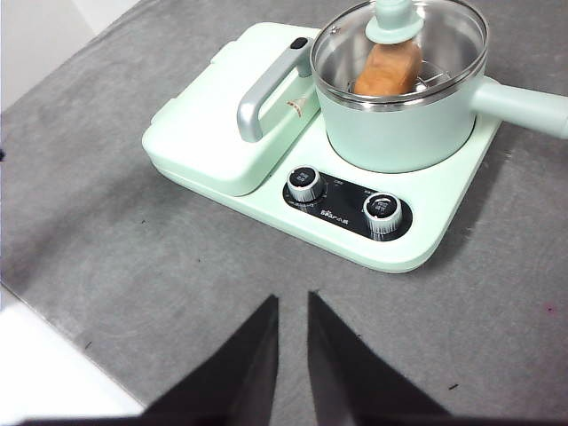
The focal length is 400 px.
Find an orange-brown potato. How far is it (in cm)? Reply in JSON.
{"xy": [391, 70], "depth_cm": 36.2}
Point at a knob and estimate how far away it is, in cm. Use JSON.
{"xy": [304, 179], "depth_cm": 38.9}
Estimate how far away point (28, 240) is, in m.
0.536
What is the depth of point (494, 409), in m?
0.308
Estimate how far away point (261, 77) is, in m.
0.417
